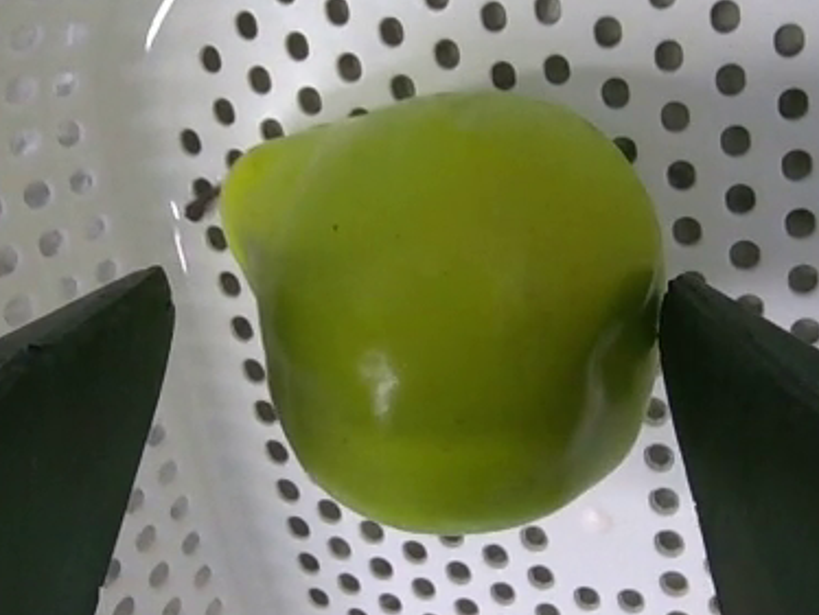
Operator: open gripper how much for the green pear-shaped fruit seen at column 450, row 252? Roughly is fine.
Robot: about 6 centimetres
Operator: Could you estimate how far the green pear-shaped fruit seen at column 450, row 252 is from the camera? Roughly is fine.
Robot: about 12 centimetres
